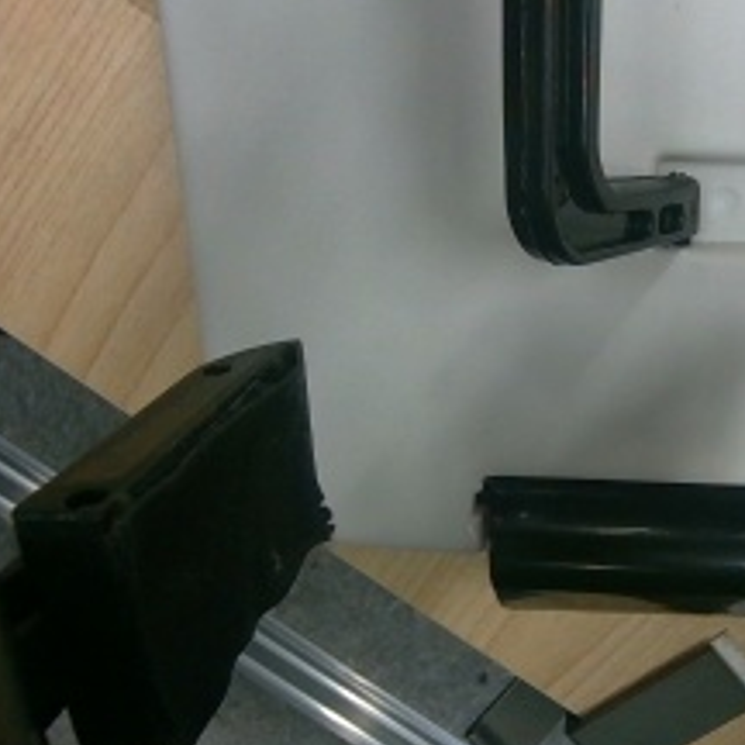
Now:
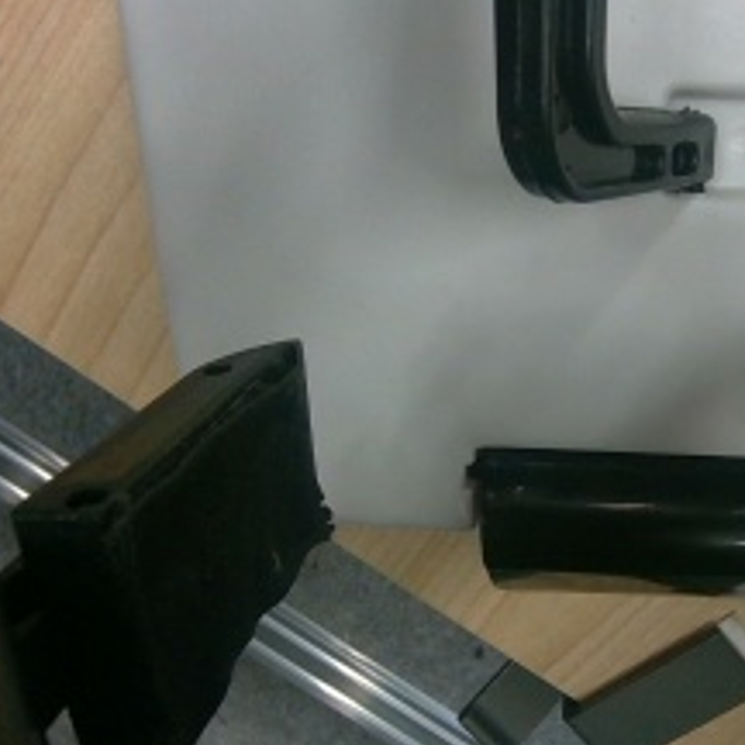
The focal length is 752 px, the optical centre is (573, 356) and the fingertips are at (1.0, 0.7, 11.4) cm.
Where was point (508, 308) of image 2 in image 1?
[513, 351]
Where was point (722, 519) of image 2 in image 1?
[711, 542]
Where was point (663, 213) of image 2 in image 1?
[653, 265]
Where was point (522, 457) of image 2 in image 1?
[526, 484]
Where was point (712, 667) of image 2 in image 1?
[706, 683]
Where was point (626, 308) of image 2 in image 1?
[619, 351]
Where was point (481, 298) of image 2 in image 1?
[488, 341]
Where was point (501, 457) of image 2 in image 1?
[507, 484]
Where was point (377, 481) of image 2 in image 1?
[392, 504]
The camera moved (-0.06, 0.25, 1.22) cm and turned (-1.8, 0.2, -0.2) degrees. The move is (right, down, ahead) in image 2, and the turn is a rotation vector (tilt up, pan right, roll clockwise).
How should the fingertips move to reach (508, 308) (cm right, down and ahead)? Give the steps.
In image 1: (513, 351)
Lens distortion: small
With the camera's turn undone = (513, 351) rotated by (1.8, -0.2, 0.2) degrees = (510, 327)
Parallax in y = 327 - 308 = 19 px
Pixels from centre = 327 - 356 = -29 px
Depth = (focal length * move down - pixels from centre * move ahead) / parallax = (752 * 0.25 - (-29) * 1.22) / 19 = (188 - (-35.38)) / 19 = 223.38 / 19 = 11.8 cm
Right of the camera = (x - centre x) * depth / focal length = (508 - 573) * 11.8 / 752 = -1.0 cm
Down from the camera = (y - centre y) * depth / focal length = (308 - 356) * 11.8 / 752 = -0.8 cm
From the fingertips = (right, down, depth) - fingertips = (-1.0, -0.8, 11.8) - (1.0, 0.7, 11.4) = (-2.0, -1.5, 0.4) cm
Would the fingertips close on that exact spot? maybe
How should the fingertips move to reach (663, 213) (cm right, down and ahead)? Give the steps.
In image 1: (653, 265)
Lens distortion: small
With the camera's turn undone = (653, 265) rotated by (1.8, -0.2, 0.2) degrees = (651, 241)
Parallax in y = 241 - 213 = 28 px
Pixels from centre = 241 - 356 = -115 px
Depth = (focal length * move down - pixels from centre * move ahead) / parallax = (752 * 0.25 - (-115) * 1.22) / 28 = (188 - (-140.3)) / 28 = 328.3 / 28 = 11.7 cm
Right of the camera = (x - centre x) * depth / focal length = (663 - 573) * 11.7 / 752 = 1.4 cm
Down from the camera = (y - centre y) * depth / focal length = (213 - 356) * 11.7 / 752 = -2.2 cm
From the fingertips = (right, down, depth) - fingertips = (1.4, -2.2, 11.7) - (1.0, 0.7, 11.4) = (0.4, -2.9, 0.3) cm
Would the fingertips close on that exact spot? no
